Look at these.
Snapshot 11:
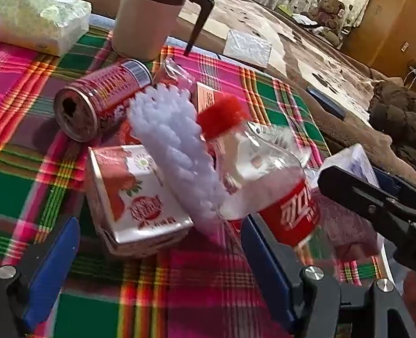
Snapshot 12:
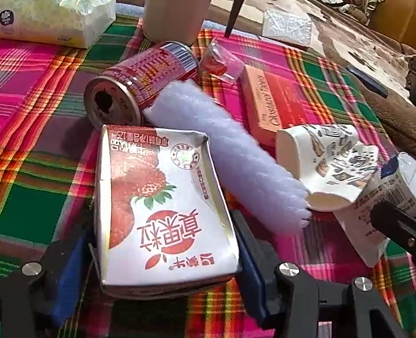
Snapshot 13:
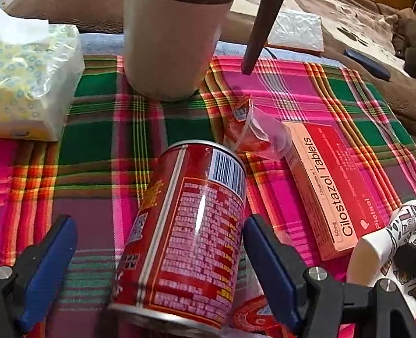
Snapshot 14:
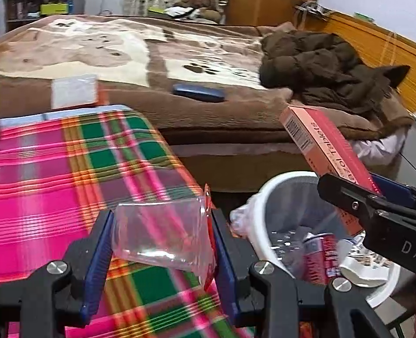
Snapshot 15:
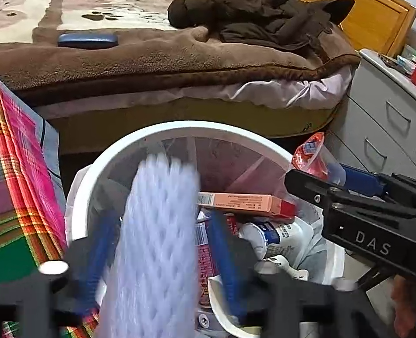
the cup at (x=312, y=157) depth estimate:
19.8 cm
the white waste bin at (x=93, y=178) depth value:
20.5 cm
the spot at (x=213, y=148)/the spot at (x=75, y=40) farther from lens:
the spot at (x=75, y=40)
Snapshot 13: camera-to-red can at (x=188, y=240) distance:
9.7 cm
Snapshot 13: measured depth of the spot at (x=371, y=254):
12.8 cm
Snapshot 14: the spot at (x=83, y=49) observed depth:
88.3 cm
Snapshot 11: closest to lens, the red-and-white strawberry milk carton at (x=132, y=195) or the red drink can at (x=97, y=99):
the red-and-white strawberry milk carton
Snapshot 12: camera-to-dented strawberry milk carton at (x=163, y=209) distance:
9.8 cm
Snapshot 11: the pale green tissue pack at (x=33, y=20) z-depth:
22.0 cm
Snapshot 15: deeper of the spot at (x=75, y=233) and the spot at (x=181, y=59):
the spot at (x=181, y=59)
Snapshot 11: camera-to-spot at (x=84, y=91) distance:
17.4 cm
